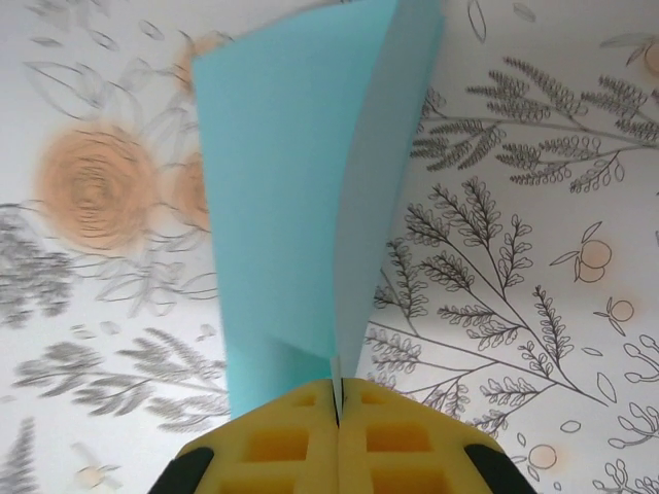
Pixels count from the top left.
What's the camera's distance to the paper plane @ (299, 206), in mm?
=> About 128 millimetres.
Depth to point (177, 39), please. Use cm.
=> Estimated at 12.5 centimetres.
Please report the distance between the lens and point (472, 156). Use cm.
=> It's roughly 12.3 centimetres from the lens.
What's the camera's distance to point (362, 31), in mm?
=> It's roughly 120 millimetres from the lens.
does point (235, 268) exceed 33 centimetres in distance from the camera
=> No
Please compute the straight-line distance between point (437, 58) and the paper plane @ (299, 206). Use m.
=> Estimated: 0.061 metres.
